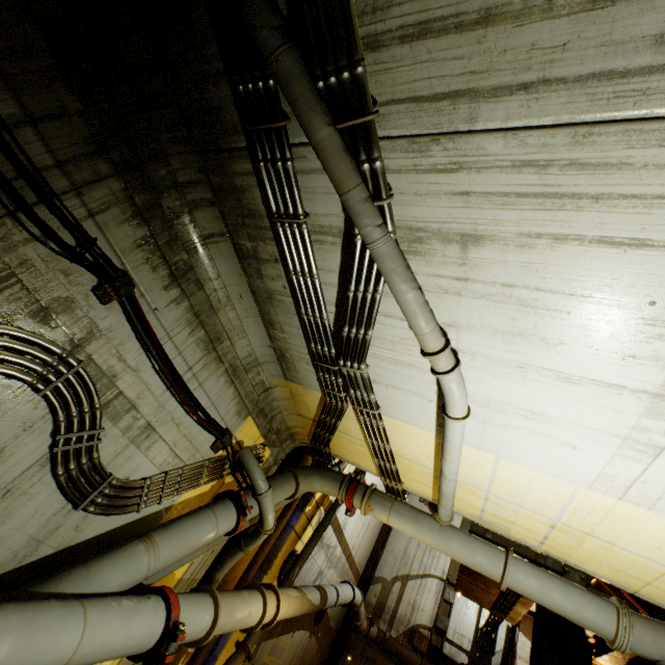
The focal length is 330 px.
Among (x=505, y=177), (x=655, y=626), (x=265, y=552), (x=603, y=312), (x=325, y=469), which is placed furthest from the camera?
(x=265, y=552)

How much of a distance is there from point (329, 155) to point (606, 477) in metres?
4.32

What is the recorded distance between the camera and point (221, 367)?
5.18 meters

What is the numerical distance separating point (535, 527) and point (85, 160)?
284 inches

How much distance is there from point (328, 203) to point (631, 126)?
216 cm

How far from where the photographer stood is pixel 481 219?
257cm

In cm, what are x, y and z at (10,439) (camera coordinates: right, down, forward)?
(-301, 100, 311)

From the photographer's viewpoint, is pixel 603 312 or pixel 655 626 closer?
pixel 603 312

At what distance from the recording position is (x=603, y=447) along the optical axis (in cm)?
337

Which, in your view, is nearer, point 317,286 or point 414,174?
point 414,174

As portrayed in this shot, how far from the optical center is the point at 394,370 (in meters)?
4.27

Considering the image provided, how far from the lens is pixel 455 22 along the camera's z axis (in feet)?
6.41

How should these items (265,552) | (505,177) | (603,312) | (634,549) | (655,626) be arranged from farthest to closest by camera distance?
(265,552) → (655,626) → (634,549) → (603,312) → (505,177)

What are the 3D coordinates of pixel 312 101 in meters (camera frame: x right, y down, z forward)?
(-0.15, -1.69, 2.43)

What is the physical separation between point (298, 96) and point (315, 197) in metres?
0.91

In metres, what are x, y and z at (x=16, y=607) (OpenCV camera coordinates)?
(-2.44, 2.12, 2.56)

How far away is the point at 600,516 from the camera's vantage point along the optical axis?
160 inches

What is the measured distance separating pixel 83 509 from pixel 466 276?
4769 millimetres

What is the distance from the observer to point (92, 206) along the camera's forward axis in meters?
3.27

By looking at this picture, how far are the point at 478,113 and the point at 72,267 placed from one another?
12.2ft

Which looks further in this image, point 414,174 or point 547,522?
point 547,522

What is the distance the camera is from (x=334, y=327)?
434 centimetres

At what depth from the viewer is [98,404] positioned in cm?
363
